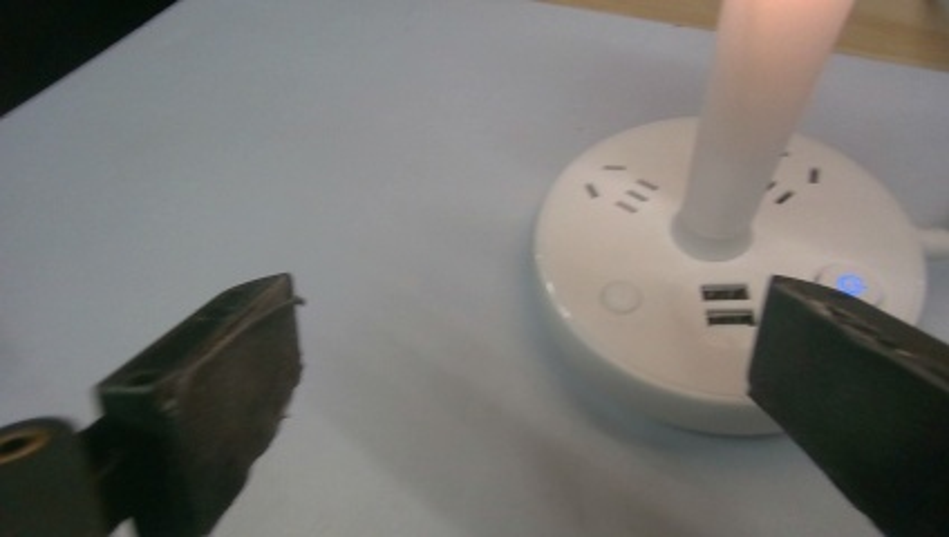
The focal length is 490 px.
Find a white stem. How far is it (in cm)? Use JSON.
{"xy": [759, 101], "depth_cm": 10.8}
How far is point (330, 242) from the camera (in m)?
0.229
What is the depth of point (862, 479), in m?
0.067
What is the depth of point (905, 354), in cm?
6.3
